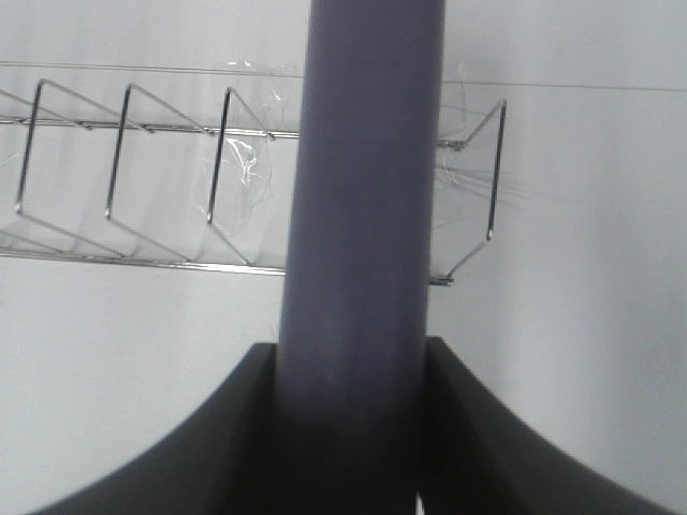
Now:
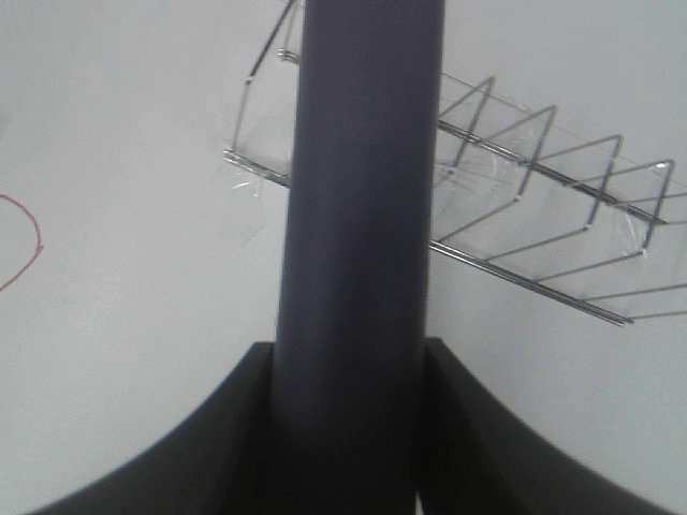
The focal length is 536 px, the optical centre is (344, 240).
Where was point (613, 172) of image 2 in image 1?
hidden
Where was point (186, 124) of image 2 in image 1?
out of view
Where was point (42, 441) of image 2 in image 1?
out of view
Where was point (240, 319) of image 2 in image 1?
[6, 398]
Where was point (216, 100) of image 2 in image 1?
out of view
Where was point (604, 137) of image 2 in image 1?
hidden
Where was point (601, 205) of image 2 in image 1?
hidden
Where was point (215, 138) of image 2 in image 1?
out of view
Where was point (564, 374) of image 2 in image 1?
hidden
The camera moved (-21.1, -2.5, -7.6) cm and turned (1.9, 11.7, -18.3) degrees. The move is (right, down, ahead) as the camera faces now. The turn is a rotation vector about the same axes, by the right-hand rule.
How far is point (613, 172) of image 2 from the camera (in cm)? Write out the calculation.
In image 1: hidden, so can't triangulate
Depth by eye ~ 41.4 cm
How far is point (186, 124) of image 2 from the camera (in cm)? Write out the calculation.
In image 1: out of view, so can't triangulate
Depth by eye ~ 35.3 cm
